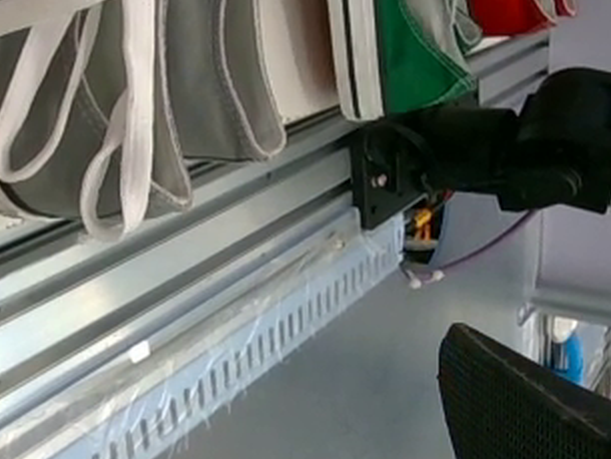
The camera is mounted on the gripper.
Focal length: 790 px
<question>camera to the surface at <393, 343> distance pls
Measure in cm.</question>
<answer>Roughly 61.9 centimetres from the viewpoint.</answer>
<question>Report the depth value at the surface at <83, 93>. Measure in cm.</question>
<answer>Around 25.9 centimetres.</answer>
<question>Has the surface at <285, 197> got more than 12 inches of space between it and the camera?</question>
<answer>yes</answer>
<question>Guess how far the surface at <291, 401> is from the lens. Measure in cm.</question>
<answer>50.0 centimetres from the camera.</answer>
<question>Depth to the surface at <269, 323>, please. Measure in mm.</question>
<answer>Looks like 466 millimetres.</answer>
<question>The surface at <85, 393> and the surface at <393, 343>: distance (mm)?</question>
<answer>approx 320 millimetres</answer>
